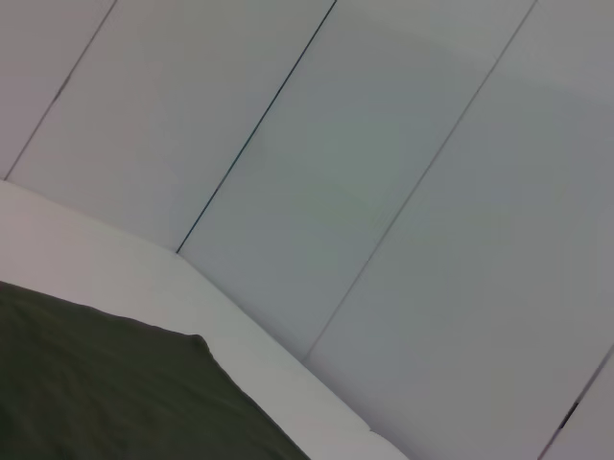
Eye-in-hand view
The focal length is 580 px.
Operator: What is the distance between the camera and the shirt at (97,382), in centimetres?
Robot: I'd estimate 47.7 cm.
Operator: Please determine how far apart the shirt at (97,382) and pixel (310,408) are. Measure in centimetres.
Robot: That's roughly 38.2 cm.
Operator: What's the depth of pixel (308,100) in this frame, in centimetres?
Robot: Pixel (308,100) sits about 120.8 cm away.
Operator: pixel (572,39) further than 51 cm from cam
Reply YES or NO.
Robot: YES.
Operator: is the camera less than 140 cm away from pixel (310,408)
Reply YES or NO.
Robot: YES.
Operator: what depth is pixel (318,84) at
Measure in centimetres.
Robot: Estimated at 120.6 cm.
